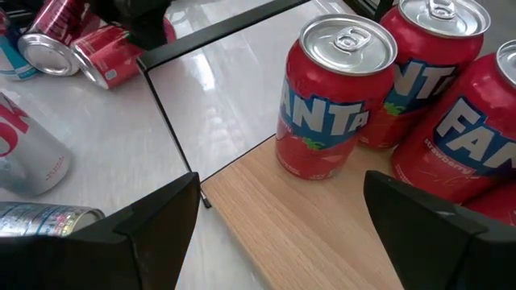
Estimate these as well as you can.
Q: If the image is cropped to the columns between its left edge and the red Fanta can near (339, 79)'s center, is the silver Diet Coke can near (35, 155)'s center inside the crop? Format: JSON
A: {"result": "yes"}
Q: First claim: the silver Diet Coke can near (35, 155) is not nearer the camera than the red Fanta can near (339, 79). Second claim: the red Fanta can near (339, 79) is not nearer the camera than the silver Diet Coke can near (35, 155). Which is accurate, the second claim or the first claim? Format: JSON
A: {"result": "the first claim"}
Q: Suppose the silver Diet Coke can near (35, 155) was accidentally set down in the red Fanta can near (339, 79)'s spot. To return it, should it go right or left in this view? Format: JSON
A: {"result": "left"}
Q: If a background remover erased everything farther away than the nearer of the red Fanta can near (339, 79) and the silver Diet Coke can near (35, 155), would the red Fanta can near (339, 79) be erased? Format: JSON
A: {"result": "no"}
